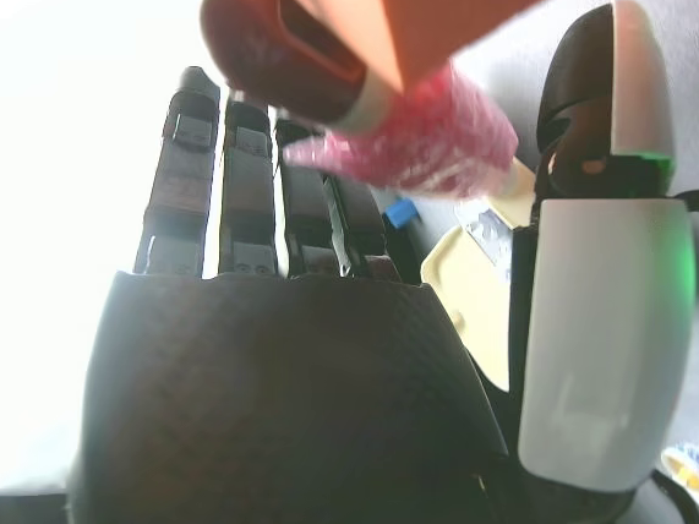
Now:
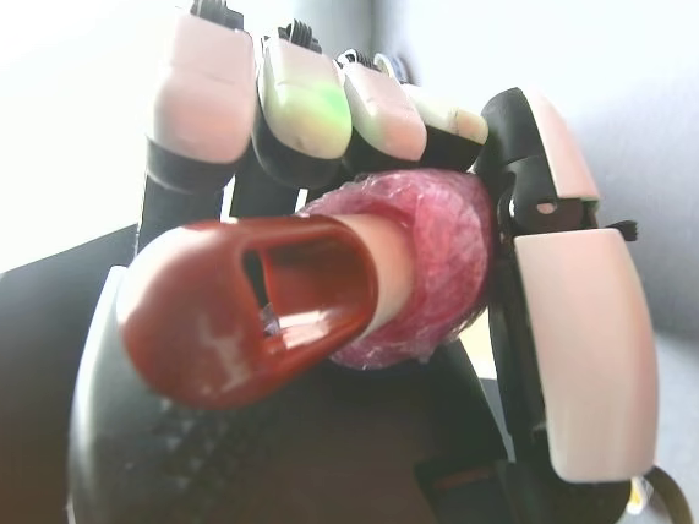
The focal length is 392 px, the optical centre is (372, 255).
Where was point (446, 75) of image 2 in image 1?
hidden
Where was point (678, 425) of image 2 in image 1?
out of view
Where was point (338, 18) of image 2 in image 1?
hidden
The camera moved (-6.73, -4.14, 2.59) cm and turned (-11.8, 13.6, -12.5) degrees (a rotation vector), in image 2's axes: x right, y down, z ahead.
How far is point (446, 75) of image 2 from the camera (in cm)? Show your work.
Same point in image 1: hidden, so can't triangulate
Depth: about 31.0 cm
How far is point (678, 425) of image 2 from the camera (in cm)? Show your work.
Same point in image 1: out of view, so can't triangulate
Depth: about 22.1 cm
